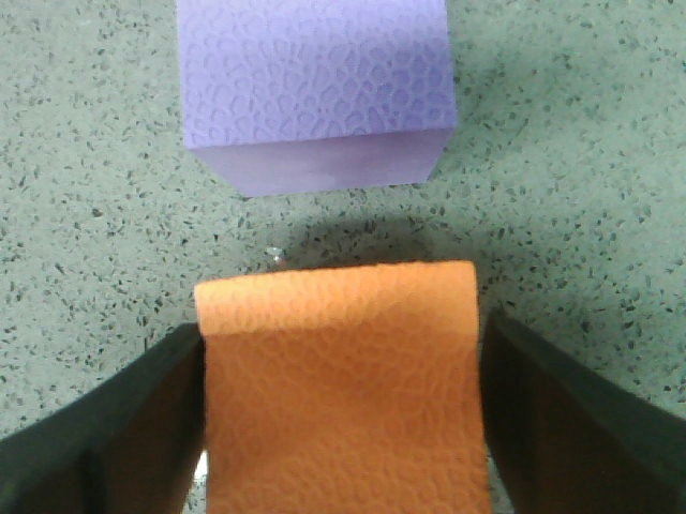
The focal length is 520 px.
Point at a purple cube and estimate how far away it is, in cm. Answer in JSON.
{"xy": [313, 95], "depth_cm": 11.6}
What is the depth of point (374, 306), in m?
0.10
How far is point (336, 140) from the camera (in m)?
0.12
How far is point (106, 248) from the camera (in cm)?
17.4
